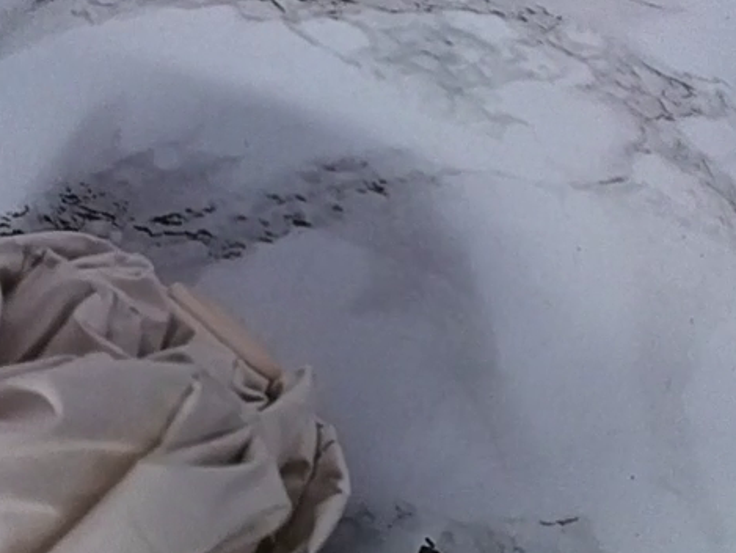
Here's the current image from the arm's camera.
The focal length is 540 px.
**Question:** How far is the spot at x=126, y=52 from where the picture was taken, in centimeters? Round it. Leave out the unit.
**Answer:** 10

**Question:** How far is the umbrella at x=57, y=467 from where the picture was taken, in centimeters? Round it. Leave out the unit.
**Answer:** 4

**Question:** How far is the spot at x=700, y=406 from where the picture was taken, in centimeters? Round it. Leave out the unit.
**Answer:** 10

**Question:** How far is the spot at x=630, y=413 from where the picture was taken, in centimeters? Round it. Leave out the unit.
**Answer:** 10

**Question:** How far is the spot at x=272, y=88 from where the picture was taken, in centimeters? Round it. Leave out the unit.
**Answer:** 10

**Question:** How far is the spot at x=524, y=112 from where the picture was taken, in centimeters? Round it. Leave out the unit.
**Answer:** 10

